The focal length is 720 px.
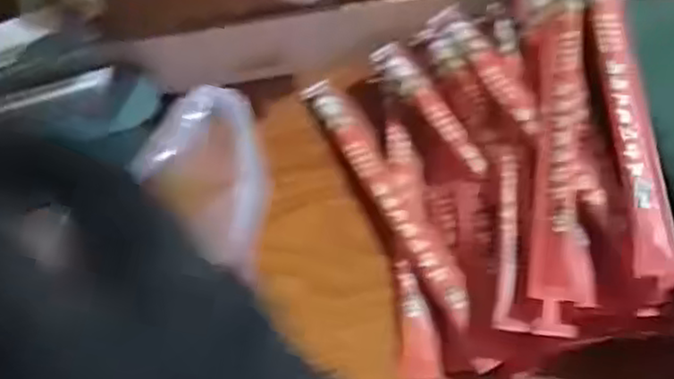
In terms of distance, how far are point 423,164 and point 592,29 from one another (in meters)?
0.175

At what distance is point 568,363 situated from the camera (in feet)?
1.901

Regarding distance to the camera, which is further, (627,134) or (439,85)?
(439,85)

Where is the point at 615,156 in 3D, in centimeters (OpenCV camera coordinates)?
(20.5, -2.4, 52.6)

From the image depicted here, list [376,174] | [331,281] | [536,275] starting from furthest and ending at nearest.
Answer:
[376,174]
[331,281]
[536,275]

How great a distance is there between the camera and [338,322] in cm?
54.2

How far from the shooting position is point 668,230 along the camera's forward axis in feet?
1.569

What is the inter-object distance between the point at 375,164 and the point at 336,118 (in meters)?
0.062

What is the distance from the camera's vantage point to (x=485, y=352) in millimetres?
521

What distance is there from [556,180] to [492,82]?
0.110 m

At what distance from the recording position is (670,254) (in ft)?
1.541

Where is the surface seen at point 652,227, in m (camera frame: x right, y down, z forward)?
(0.213, 0.026, 0.484)

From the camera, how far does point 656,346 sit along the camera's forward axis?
56.4 cm

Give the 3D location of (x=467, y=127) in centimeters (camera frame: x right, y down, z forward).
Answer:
(11.2, -5.3, 61.2)

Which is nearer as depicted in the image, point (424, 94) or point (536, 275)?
point (536, 275)

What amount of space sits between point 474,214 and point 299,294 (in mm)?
153

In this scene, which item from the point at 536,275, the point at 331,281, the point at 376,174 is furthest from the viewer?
the point at 376,174

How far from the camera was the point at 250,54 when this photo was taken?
0.677m

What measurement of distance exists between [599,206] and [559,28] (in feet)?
0.554

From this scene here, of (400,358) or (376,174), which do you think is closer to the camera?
(400,358)

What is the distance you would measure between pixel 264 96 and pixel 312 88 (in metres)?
0.046

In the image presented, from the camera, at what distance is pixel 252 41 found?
0.686 m

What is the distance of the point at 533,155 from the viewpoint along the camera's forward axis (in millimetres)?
549
